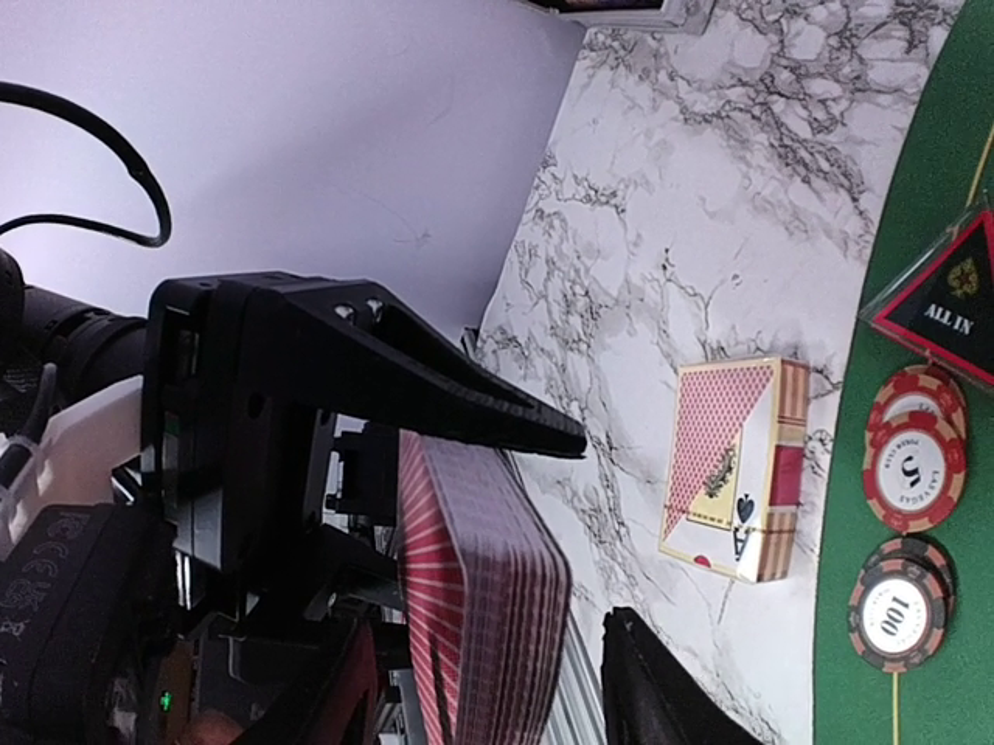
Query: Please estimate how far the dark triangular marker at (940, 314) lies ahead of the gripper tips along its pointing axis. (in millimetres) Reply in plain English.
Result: Projected onto the approach axis, the distance from the fingertips to the dark triangular marker at (940, 314) comes to 65 millimetres.
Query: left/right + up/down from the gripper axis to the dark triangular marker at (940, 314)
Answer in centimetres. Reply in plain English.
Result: Aligning the claw with the dark triangular marker at (940, 314) in the tool frame takes 15.1 centimetres to the right and 4.6 centimetres up.
